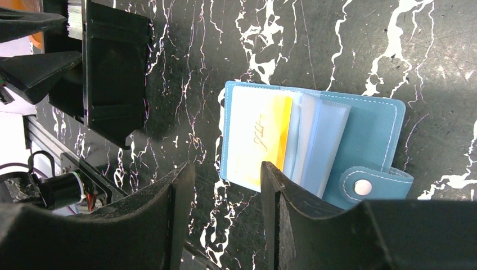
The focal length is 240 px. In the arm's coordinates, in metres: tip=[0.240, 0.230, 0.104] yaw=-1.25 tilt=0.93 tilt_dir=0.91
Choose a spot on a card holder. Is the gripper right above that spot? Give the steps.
Card holder: at (368, 143)
Going straight down, the gripper lands at: (281, 147)
Error right in the picture ≈ 0.066 m
Error up in the picture ≈ 0.008 m
Picture right, in the arm's axes = (cos(yaw), sin(yaw)) = (cos(-1.25), sin(-1.25)) = (0.315, -0.949)
Picture up, in the arm's axes = (-sin(yaw), cos(yaw)) = (0.949, 0.315)
Move = error right × picture right + error up × picture up = 0.066 × (0.315, -0.949) + 0.008 × (0.949, 0.315) = (0.028, -0.060) m
Target = tip + move = (0.240, 0.230) + (0.028, -0.060) = (0.268, 0.170) m
Distance to move = √(0.028² + (-0.060)²) = 0.066 m
Lined up (within 0.02 m)? 0.066 ≥ 0.02, so no
